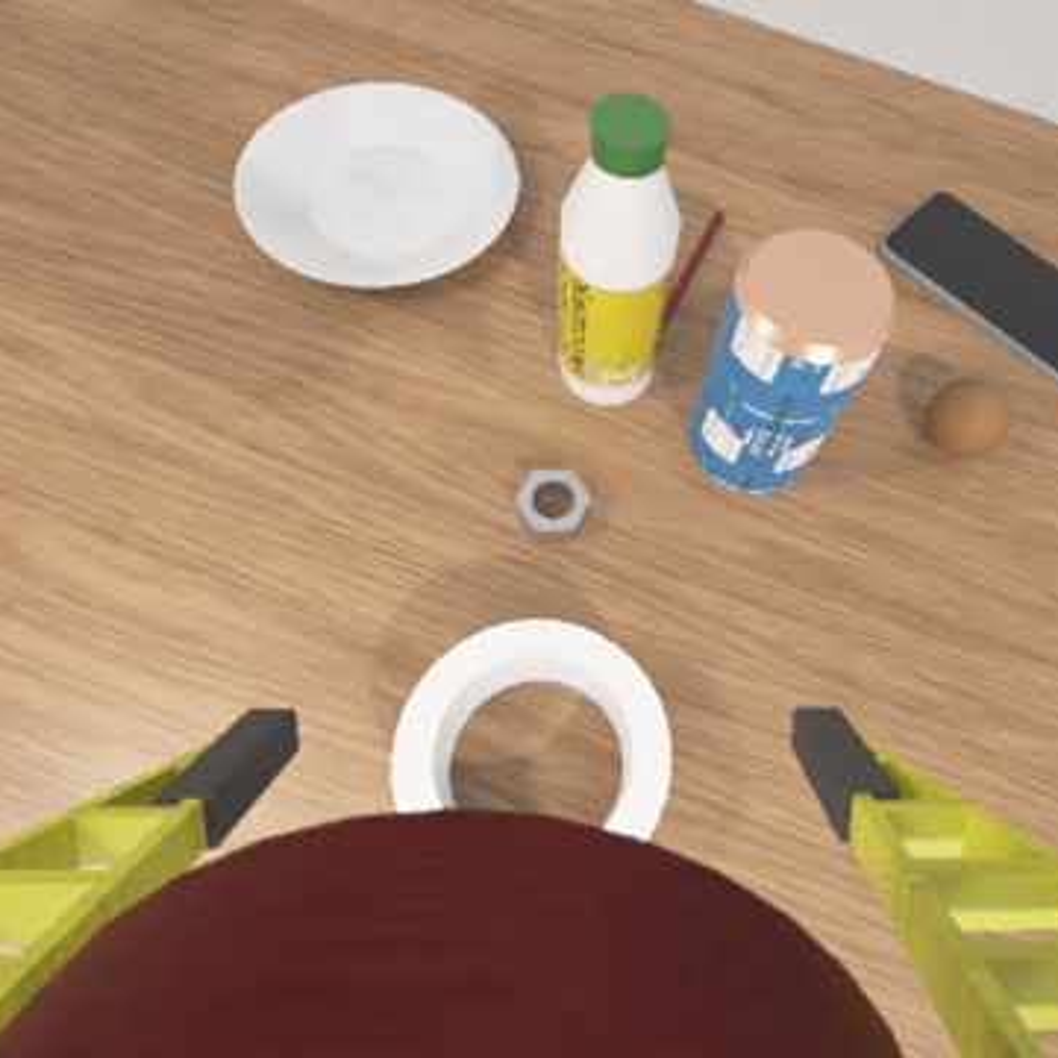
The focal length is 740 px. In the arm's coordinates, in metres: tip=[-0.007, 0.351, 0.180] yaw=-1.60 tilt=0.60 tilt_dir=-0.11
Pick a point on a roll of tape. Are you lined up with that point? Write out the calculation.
Roll of tape: at (527, 662)
Spot straight below the gripper: (554, 794)
Gap right in the picture ~ -0.012 m
Gap up in the picture ~ 0.050 m
Picture right, in the arm's axes = (cos(yaw), sin(yaw)) = (cos(-1.60), sin(-1.60)) = (-0.029, -1.000)
Picture up, in the arm's axes = (-sin(yaw), cos(yaw)) = (1.000, -0.029)
Move = gap right * picture right + gap up * picture up = -0.012 * (-0.029, -1.000) + 0.050 * (1.000, -0.029) = (0.050, 0.011) m
Goal = tip + move = (-0.007, 0.351) + (0.050, 0.011) = (0.043, 0.362) m
Length of the move = sqrt(0.050**2 + 0.011**2) = 0.051 m
Lined up (within 0.02 m)? 0.051 >= 0.02, so no
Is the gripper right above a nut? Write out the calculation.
Nut: at (553, 489)
Spot straight below the gripper: (554, 794)
Gap right in the picture ~ -0.005 m
Gap up in the picture ~ 0.144 m
Picture right, in the arm's axes = (cos(yaw), sin(yaw)) = (cos(-1.60), sin(-1.60)) = (-0.029, -1.000)
Picture up, in the arm's axes = (-sin(yaw), cos(yaw)) = (1.000, -0.029)
Move = gap right * picture right + gap up * picture up = -0.005 * (-0.029, -1.000) + 0.144 * (1.000, -0.029) = (0.144, 0.001) m
Goal = tip + move = (-0.007, 0.351) + (0.144, 0.001) = (0.137, 0.352) m
Length of the move = sqrt(0.144**2 + 0.001**2) = 0.144 m
Lined up (within 0.02 m)? 0.144 >= 0.02, so no
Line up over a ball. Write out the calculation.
Ball: at (968, 418)
Spot straight below the gripper: (554, 794)
Gap right in the picture ~ 0.202 m
Gap up in the picture ~ 0.176 m
Picture right, in the arm's axes = (cos(yaw), sin(yaw)) = (cos(-1.60), sin(-1.60)) = (-0.029, -1.000)
Picture up, in the arm's axes = (-sin(yaw), cos(yaw)) = (1.000, -0.029)
Move = gap right * picture right + gap up * picture up = 0.202 * (-0.029, -1.000) + 0.176 * (1.000, -0.029) = (0.170, -0.207) m
Goal = tip + move = (-0.007, 0.351) + (0.170, -0.207) = (0.163, 0.144) m
Length of the move = sqrt(0.170**2 + (-0.207)**2) = 0.268 m
Already lined up (within 0.02 m)? 0.268 >= 0.02, so no
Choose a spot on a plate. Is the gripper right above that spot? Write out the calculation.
Plate: at (377, 183)
Spot straight below the gripper: (554, 794)
Gap right in the picture ~ -0.116 m
Gap up in the picture ~ 0.345 m
Picture right, in the arm's axes = (cos(yaw), sin(yaw)) = (cos(-1.60), sin(-1.60)) = (-0.029, -1.000)
Picture up, in the arm's axes = (-sin(yaw), cos(yaw)) = (1.000, -0.029)
Move = gap right * picture right + gap up * picture up = -0.116 * (-0.029, -1.000) + 0.345 * (1.000, -0.029) = (0.348, 0.106) m
Goal = tip + move = (-0.007, 0.351) + (0.348, 0.106) = (0.341, 0.457) m
Length of the move = sqrt(0.348**2 + 0.106**2) = 0.364 m
Lined up (within 0.02 m)? 0.364 >= 0.02, so no
